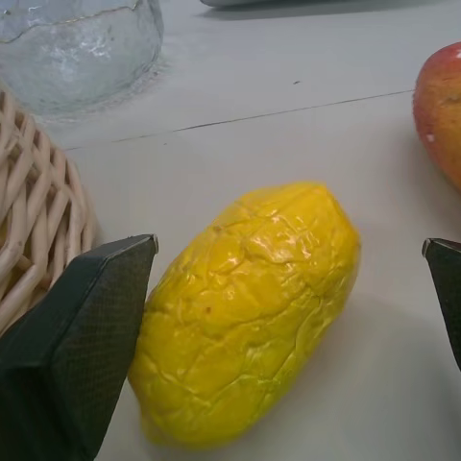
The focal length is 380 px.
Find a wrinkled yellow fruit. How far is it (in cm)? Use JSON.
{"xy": [251, 308], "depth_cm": 8.3}
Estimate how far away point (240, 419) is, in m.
0.08
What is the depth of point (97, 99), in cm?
24.4
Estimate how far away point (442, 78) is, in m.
0.14
